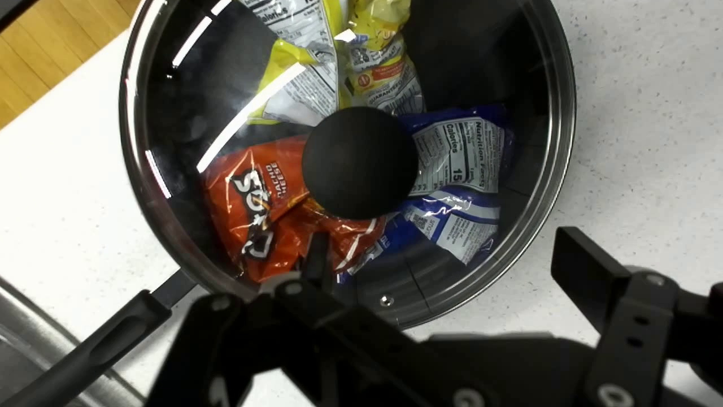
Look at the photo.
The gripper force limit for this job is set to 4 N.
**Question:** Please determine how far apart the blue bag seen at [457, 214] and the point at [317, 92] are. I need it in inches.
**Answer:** 4.8 inches.

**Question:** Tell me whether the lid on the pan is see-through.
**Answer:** Yes, it is see-through.

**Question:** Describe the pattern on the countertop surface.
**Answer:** The pale countertop is dotted with small darker speckles.

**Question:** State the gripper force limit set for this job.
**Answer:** The gripper force limit is 4 N.

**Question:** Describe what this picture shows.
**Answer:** A black gripper is over a light counter where a dark pan with a clear lid and a round black knob holds yellow, red-orange and blue snack bags.

